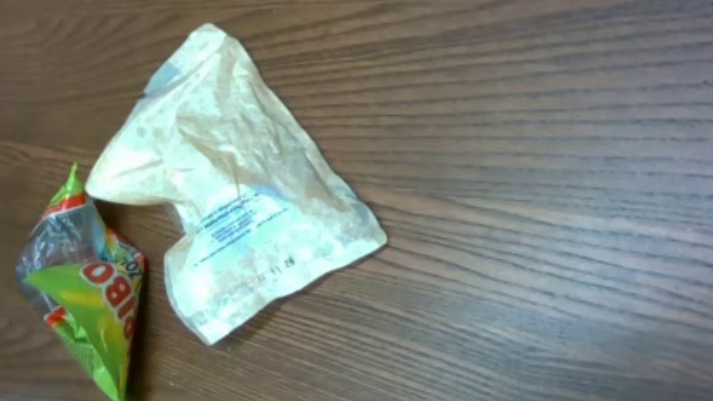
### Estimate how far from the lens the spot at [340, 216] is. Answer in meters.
0.336

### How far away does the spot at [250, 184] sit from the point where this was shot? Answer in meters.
0.335

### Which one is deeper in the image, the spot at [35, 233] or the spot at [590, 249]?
spot at [35, 233]

